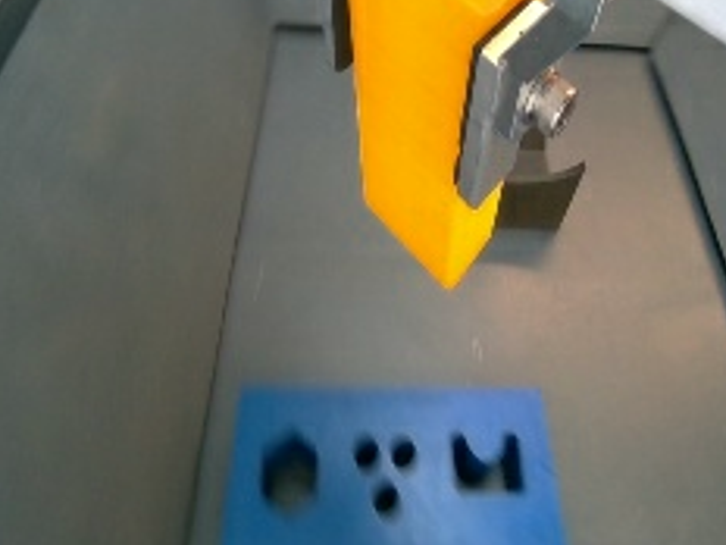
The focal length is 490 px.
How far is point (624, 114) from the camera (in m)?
0.596
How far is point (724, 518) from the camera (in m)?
0.387
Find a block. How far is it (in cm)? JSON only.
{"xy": [549, 195], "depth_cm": 47.4}
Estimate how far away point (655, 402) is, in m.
0.429
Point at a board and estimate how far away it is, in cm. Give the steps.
Location: (336, 505)
Opposite edges: (226, 493), (558, 493)
Apparent span = 558 - 226 = 332 px
Physical span ~ 23.0 cm
Depth = focal length * physical span / apparent span = 490 * 23.0 / 332 = 33.9 cm
